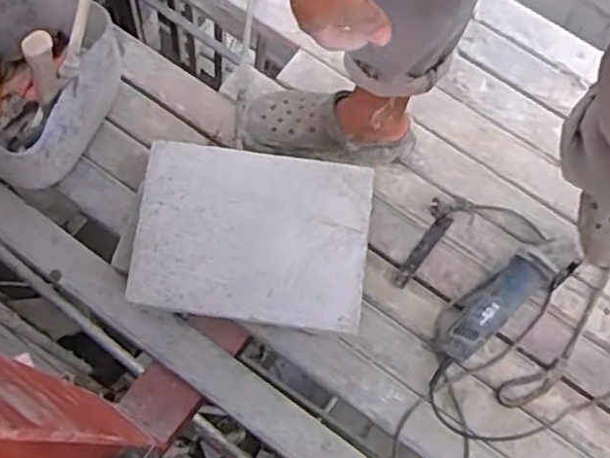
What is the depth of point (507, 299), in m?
1.040
